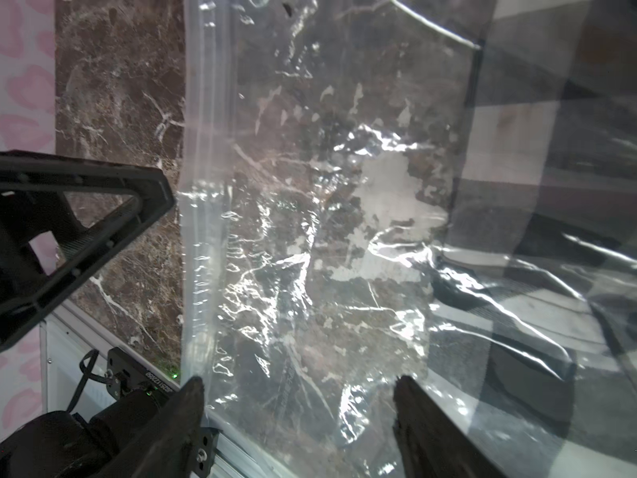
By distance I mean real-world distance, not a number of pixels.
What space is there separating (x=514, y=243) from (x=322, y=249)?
0.127 metres

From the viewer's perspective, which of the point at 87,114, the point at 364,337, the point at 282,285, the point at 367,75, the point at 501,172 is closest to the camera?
the point at 501,172

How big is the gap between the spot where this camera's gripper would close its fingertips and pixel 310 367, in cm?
15.7

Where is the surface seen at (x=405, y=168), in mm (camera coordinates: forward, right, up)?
(193, 60, 46)

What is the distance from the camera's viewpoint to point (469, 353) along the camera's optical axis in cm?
19.2

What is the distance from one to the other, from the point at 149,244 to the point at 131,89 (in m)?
0.166

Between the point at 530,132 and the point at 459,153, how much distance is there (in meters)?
0.036

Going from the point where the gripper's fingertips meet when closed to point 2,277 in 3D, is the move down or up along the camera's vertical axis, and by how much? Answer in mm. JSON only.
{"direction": "up", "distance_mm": 40}

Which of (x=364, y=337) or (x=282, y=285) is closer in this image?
(x=364, y=337)

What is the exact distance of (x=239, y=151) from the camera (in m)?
0.243

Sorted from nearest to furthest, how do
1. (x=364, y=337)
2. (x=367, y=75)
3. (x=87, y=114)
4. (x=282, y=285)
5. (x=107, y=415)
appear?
(x=367, y=75), (x=364, y=337), (x=282, y=285), (x=107, y=415), (x=87, y=114)

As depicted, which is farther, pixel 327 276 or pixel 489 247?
pixel 327 276

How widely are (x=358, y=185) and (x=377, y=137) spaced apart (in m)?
0.034

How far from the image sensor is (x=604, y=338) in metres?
0.165

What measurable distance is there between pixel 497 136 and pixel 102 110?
0.413 metres

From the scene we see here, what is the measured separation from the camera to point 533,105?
0.164m

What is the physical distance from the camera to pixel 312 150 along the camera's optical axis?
0.711 ft

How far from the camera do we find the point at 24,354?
43.6 cm

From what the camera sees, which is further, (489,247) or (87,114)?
(87,114)

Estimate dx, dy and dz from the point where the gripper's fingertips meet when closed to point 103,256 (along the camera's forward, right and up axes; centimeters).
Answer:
(0.0, -7.4, 4.5)

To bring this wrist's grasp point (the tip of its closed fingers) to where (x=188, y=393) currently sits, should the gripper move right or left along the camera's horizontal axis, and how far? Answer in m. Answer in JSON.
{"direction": "left", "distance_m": 0.034}

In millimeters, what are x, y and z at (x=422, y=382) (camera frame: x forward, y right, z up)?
(206, 76, -99)

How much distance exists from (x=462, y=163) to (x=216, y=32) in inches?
9.21

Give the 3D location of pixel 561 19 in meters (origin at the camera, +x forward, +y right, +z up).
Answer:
(0.156, 0.130, 0.111)

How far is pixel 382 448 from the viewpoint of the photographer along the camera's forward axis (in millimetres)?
223

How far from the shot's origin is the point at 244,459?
0.931 feet

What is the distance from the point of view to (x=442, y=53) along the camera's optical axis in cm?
17.7
